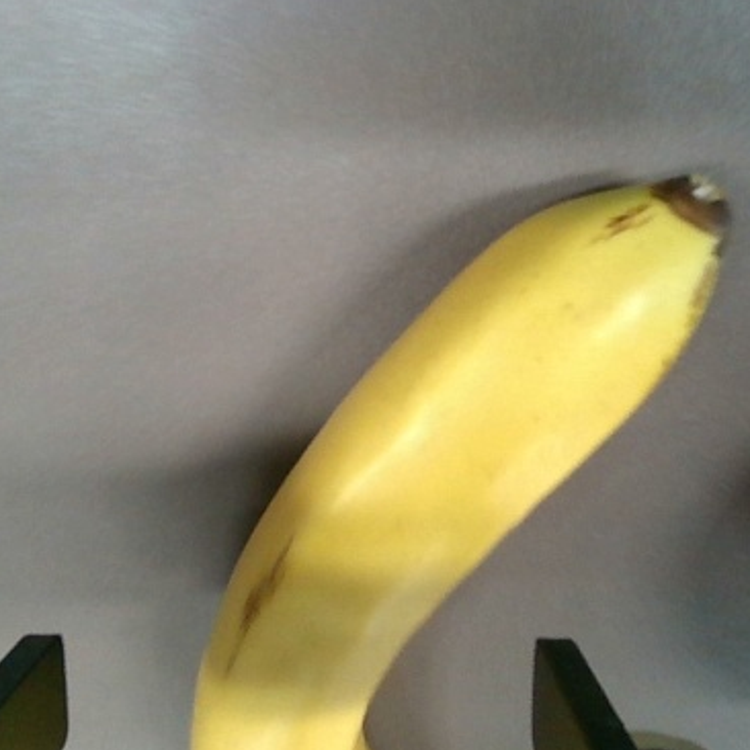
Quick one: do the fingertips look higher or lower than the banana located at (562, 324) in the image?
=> Lower.
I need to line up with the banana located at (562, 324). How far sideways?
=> 4.4 centimeters right.
